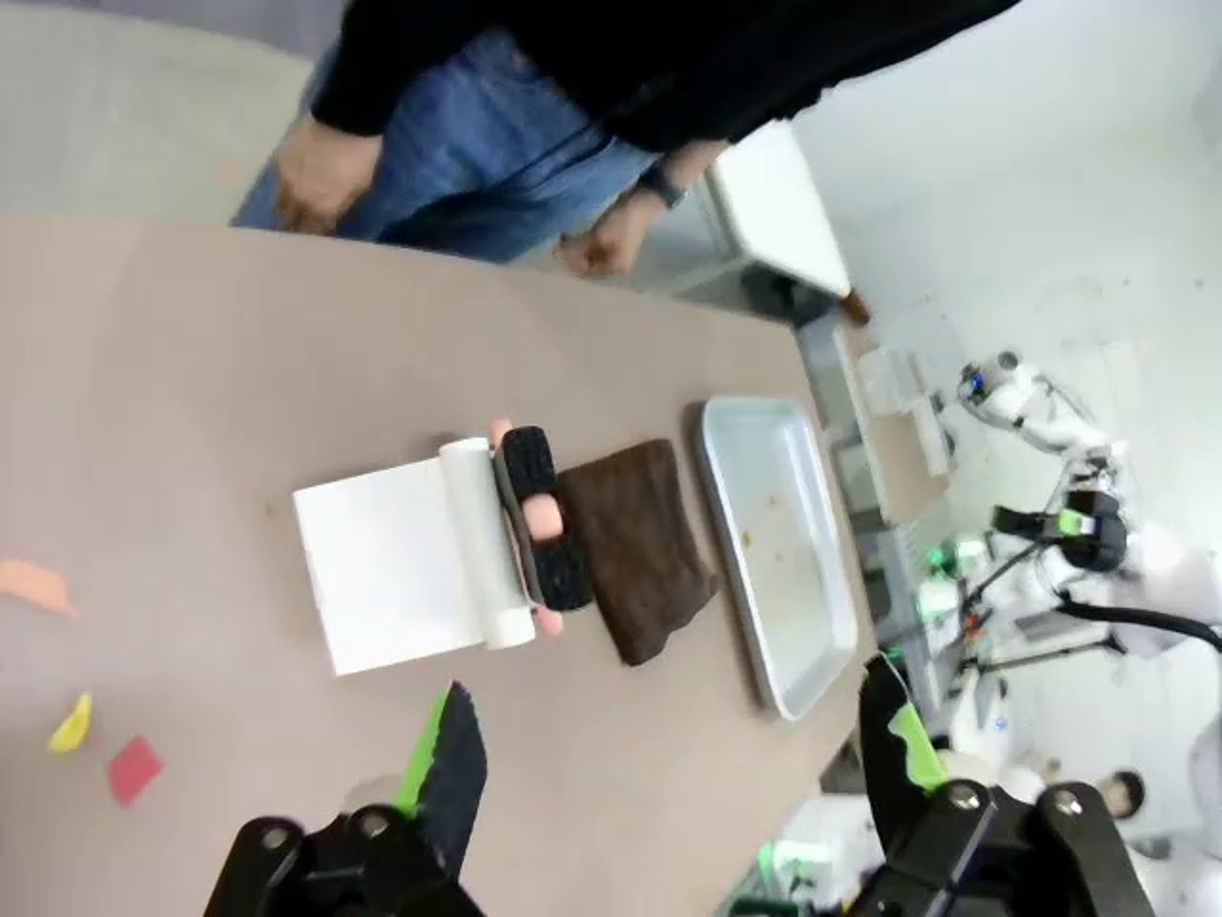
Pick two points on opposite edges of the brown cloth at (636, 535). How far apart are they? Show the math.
Actual span ≈ 15.7 cm
Edges: (608, 457), (672, 631)
Span in pixels = sqrt((672 - 608)^2 + (631 - 457)^2) = 185 px
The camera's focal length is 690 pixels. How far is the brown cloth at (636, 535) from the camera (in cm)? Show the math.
Depth = focal length * actual span / span in pixels = 690 * 15.7 / 185 = 58.6 cm
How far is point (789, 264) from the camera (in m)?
1.17
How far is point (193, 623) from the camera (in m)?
0.29
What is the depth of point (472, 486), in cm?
34.7
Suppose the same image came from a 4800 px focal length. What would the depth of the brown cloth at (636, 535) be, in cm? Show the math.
Depth = focal length * actual span / span in pixels = 4800 * 15.7 / 185 = 407.4 cm
